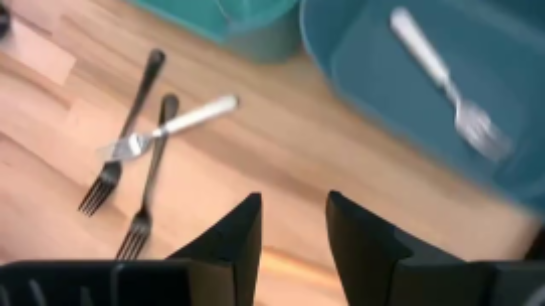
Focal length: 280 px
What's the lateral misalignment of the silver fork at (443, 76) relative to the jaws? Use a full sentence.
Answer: The lateral move that lines the hand up with the silver fork at (443, 76) is 15.5cm right.
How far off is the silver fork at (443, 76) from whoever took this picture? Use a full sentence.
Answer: The silver fork at (443, 76) has a depth from the camera of 26.3cm.
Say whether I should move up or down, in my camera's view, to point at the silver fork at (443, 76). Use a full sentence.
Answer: In my own camera frame, to point at the silver fork at (443, 76) I have to go up.
